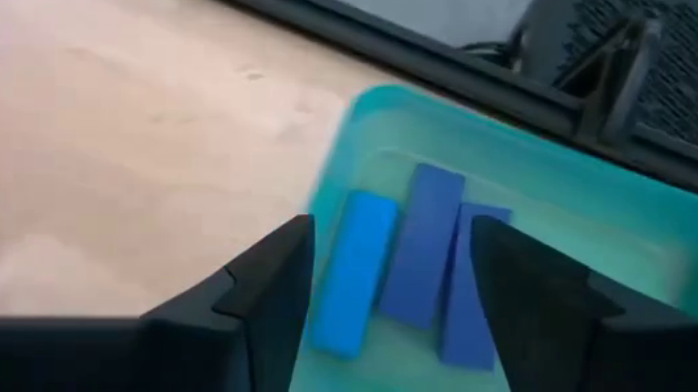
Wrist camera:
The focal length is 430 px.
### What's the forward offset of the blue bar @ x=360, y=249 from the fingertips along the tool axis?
3.1 inches

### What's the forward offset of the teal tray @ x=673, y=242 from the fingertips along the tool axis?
3.5 inches

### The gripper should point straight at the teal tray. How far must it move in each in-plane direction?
right by 5.9 inches / down by 2.3 inches

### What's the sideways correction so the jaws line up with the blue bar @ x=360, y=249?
left by 0.3 inches

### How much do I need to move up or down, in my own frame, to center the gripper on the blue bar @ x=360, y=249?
down by 2.2 inches

